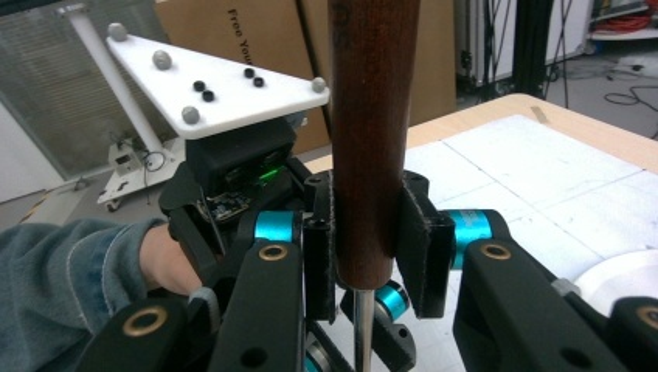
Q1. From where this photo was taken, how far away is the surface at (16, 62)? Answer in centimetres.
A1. Around 214 cm

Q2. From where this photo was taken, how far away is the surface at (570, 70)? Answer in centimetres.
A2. Around 220 cm

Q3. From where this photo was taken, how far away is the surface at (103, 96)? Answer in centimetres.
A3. Around 234 cm

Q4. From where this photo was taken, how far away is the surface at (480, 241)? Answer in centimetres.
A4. Around 7 cm

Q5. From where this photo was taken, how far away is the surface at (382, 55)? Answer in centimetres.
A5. Around 7 cm

